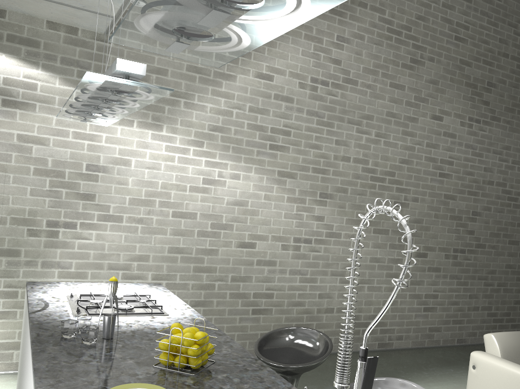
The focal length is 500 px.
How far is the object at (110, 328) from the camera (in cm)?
231.1
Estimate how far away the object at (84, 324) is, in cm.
235.5
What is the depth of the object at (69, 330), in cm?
226.8
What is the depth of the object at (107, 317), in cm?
230.9
